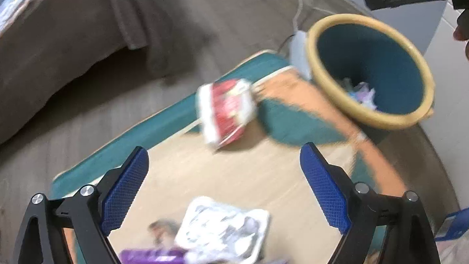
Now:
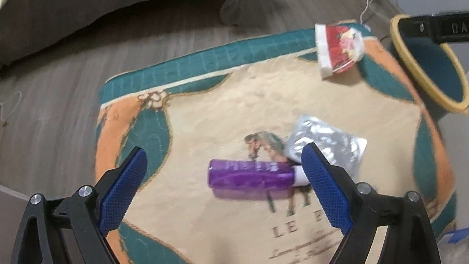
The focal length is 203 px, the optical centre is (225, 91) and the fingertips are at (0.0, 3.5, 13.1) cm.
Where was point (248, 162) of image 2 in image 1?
[150, 249]
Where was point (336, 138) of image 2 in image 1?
[227, 221]
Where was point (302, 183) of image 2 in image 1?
out of view
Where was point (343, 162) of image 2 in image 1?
[237, 245]
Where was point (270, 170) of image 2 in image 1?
[168, 256]
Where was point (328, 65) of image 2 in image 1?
[214, 138]
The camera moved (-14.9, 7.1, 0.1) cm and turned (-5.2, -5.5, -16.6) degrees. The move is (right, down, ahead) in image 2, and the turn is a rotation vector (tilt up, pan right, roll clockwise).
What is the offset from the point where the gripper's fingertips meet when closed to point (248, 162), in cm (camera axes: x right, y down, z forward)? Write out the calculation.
In image 1: (150, 249)
Lens distortion: too large to triangulate
Depth by eye ~ 19.5 cm
Right of the camera ~ 2.3 cm
Down from the camera ~ 7.1 cm
From the fingertips = (right, down, depth) - fingertips = (2.3, 7.1, 19.5) - (0.0, 3.5, 13.1) = (2.3, 3.6, 6.4) cm
Would the fingertips close on that exact spot? no
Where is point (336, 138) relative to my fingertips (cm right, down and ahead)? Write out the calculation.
In image 1: (227, 221)
Lens distortion: too large to triangulate
Depth by eye ~ 21.0 cm
Right of the camera ~ 13.1 cm
Down from the camera ~ 5.5 cm
From the fingertips = (right, down, depth) - fingertips = (13.1, 5.5, 21.0) - (0.0, 3.5, 13.1) = (13.1, 2.0, 7.9) cm
Would the fingertips close on that exact spot? no
